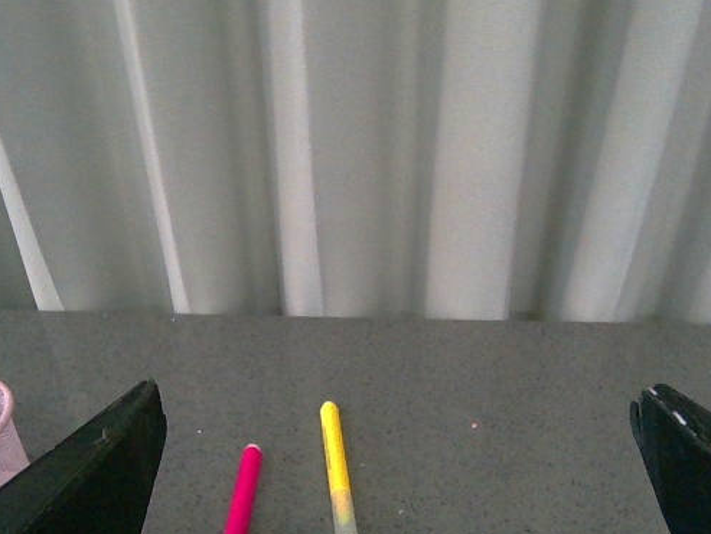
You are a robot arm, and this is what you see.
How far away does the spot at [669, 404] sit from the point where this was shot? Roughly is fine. 9 cm.
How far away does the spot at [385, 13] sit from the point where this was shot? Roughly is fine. 51 cm.
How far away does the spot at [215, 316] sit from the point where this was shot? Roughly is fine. 66 cm.
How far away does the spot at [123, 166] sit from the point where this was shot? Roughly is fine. 64 cm.
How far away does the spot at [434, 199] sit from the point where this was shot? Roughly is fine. 59 cm.
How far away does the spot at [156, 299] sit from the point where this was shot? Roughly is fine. 71 cm.
